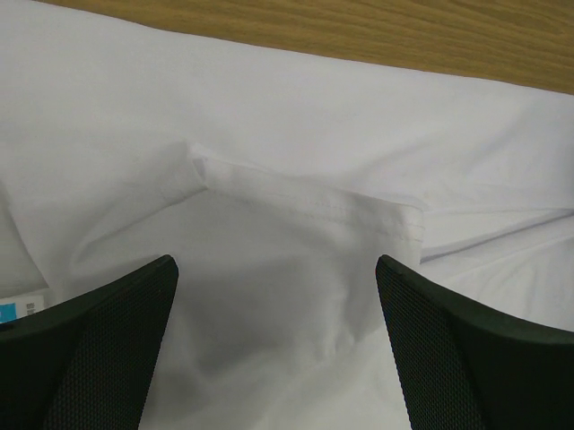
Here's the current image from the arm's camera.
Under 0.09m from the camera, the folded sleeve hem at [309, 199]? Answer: No.
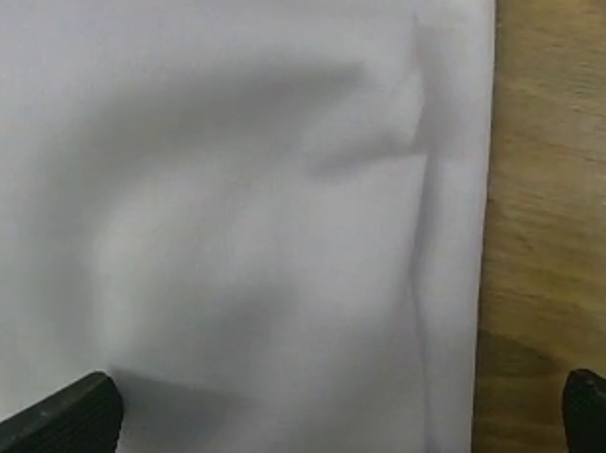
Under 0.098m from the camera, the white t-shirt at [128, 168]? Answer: No.
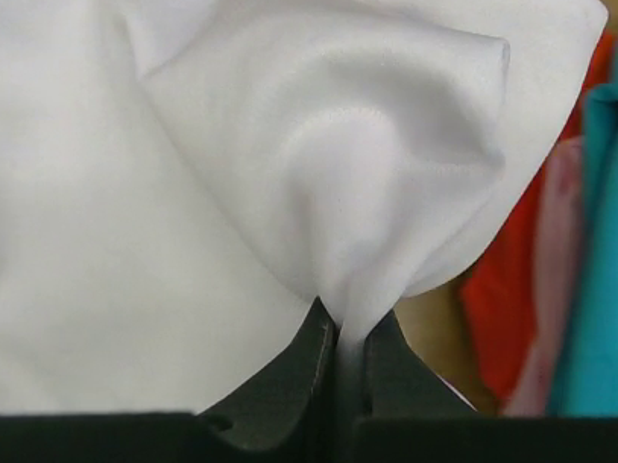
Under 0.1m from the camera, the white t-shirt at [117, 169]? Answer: No.
